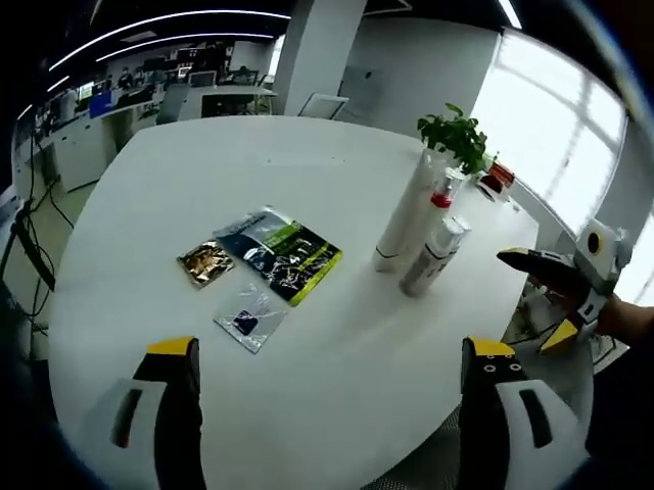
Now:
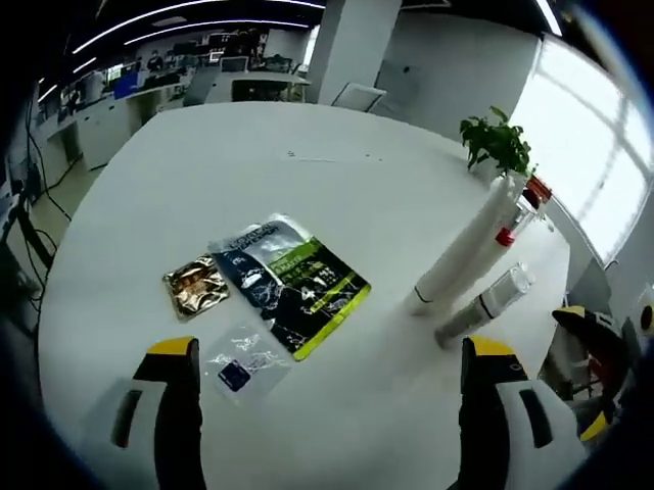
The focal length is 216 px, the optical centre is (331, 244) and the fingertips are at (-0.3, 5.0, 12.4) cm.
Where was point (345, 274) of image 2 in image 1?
[322, 244]
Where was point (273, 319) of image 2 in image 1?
[270, 278]
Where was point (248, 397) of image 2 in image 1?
[257, 339]
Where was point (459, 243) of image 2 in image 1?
[402, 204]
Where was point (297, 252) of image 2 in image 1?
[283, 232]
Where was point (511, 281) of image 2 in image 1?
[446, 227]
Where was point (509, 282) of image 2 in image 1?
[445, 229]
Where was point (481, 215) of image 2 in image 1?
[412, 182]
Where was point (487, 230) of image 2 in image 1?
[419, 192]
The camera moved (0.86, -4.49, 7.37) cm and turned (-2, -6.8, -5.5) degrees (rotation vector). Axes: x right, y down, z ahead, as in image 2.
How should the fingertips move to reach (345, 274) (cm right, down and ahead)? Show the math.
In image 1: (322, 244)
Lens distortion: small
With the camera's turn undone = (322, 244) rotated by (2, 6.8, 5.5) degrees = (348, 237)
Disparity in y = 237 - 274 = -37 px
Pixels from centre = 237 - 244 = -7 px
Depth = (focal length * move down - pixels from centre * move ahead) / disparity = (216 * (-4.49) - (-7) * 7.37) / (-37) = (-969.84 - (-51.59)) / (-37) = -918.25 / (-37) = 24.8 cm
Right of the camera = (x - centre x) * depth / focal length = (345 - 331) * 24.8 / 216 = 1.6 cm
Down from the camera = (y - centre y) * depth / focal length = (274 - 244) * 24.8 / 216 = 3.4 cm
From the fingertips = (right, down, depth) - fingertips = (1.6, 3.4, 24.8) - (-0.3, 5.0, 12.4) = (1.9, -1.6, 12.4) cm
Is that point where the fingertips would close? no
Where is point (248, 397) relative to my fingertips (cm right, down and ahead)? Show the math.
In image 1: (257, 339)
Lens distortion: too large to triangulate
Estimated depth ≈ 13.9 cm
Right of the camera ≈ -7.0 cm
Down from the camera ≈ 13.0 cm
From the fingertips = (right, down, depth) - fingertips = (-7.0, 13.0, 13.9) - (-0.3, 5.0, 12.4) = (-6.7, 8.0, 1.5) cm
Is that point where the fingertips would close? no
